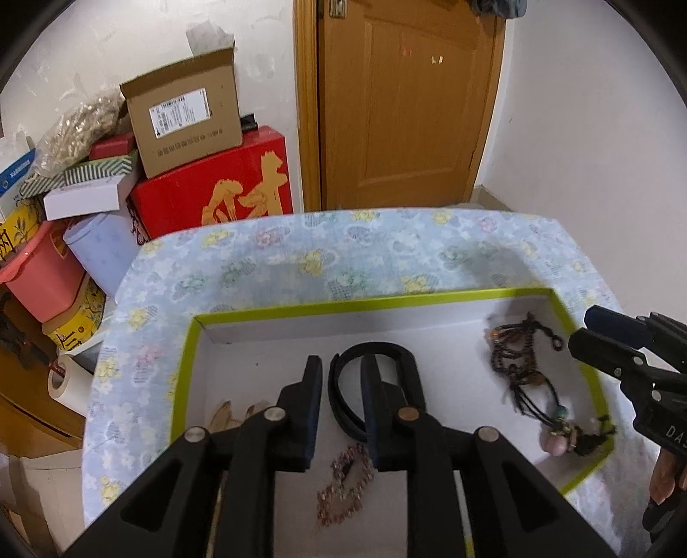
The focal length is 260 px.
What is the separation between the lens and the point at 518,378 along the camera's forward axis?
0.150 metres

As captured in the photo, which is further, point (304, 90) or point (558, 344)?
point (304, 90)

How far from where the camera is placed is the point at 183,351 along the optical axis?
5.37 inches

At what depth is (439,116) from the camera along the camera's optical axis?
79.8cm

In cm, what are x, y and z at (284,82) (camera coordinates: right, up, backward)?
(-15.4, 59.5, -55.2)

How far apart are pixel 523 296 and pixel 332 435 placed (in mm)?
174

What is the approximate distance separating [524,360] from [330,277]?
168mm

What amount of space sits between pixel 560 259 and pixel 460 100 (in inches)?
36.64

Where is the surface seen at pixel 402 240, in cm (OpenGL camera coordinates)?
(6.0, 5.3, -24.9)

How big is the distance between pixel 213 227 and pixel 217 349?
0.157 metres

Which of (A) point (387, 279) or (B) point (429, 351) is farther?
(A) point (387, 279)

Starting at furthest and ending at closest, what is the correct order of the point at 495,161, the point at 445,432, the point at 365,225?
the point at 495,161 → the point at 365,225 → the point at 445,432

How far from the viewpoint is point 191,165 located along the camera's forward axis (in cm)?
47.1

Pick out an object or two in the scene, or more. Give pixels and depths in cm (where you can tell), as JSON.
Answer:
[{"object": "small pink bead chain", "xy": [345, 480]}, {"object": "cardboard carton", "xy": [184, 116], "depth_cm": 39.2}, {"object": "black bangle", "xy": [378, 349]}, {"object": "wooden door", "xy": [404, 98], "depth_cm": 69.1}, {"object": "red box", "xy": [214, 193], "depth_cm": 55.5}]

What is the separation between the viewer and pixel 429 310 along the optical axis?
17.1 centimetres

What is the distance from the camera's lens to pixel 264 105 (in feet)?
1.908

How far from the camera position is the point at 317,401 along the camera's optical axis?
0.090 meters

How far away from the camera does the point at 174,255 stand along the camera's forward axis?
0.239 metres
